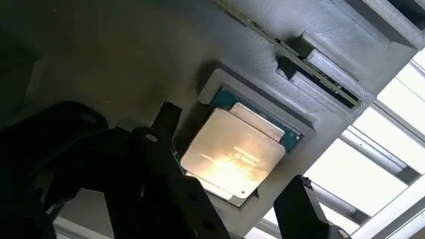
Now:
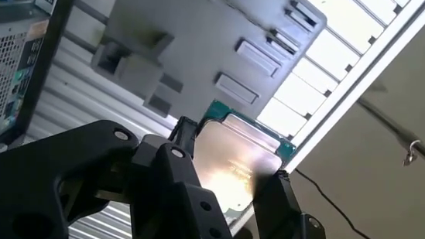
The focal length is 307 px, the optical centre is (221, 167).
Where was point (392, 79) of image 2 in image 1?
hidden
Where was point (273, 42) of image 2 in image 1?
[299, 76]
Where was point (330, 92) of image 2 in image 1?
[415, 174]
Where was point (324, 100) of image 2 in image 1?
[401, 190]
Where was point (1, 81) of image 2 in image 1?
out of view
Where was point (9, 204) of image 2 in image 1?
on the gripper
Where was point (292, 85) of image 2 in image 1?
[333, 163]
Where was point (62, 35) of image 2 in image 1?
out of view
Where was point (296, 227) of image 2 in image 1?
on the gripper
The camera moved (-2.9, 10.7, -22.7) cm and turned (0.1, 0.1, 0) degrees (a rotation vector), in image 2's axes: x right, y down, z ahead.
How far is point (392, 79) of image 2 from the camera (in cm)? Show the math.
In image 1: hidden, so can't triangulate
Estimated depth ≈ 124.2 cm
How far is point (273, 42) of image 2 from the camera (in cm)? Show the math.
In image 1: (299, 76)
Lens distortion: small
Corrected for the turn = (299, 76) rotated by (-0.1, -0.1, 0) degrees = (298, 77)
Disparity in y = 77 - 42 = 35 px
Pixels from centre = 77 - 167 = -90 px
Depth = (focal length * move down - pixels from centre * move ahead) / disparity = (307 * 10.7 - (-90) * (-22.7)) / 35 = (3284.9 - 2043) / 35 = 1241.9 / 35 = 35.5 cm
